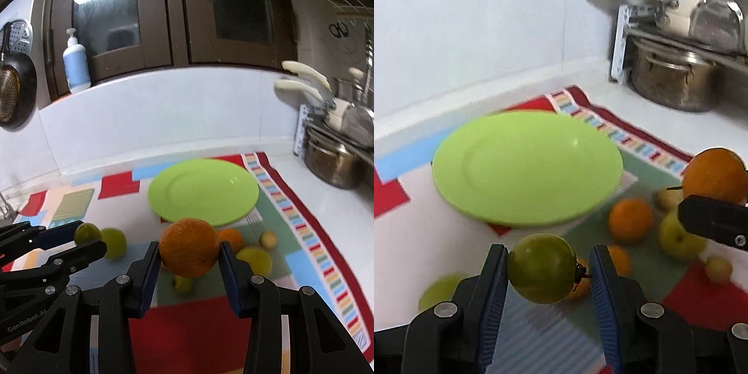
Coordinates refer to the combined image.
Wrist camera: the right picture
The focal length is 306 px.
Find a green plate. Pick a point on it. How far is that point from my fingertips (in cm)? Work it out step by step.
Where the fingertips would meet: at (547, 254), depth ≈ 13.1 cm
Green plate: at (527, 176), depth ≈ 34.8 cm
Forward = object depth - fingertip depth = 34.8 - 13.1 = 21.7 cm
Right of the fingertips ≈ -2.3 cm
Down from the fingertips ≈ -3.3 cm
Distance = √(forward² + right² + down²) = √(21.7² + (-2.3)² + (-3.3)²) = 22.1 cm
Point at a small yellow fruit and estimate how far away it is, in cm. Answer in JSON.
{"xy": [718, 269], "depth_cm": 22.8}
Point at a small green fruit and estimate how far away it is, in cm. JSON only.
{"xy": [543, 268], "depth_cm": 10.6}
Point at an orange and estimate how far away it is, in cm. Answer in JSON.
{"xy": [716, 174], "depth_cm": 13.2}
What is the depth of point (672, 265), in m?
0.26
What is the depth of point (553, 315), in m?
0.22
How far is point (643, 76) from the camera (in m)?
0.54
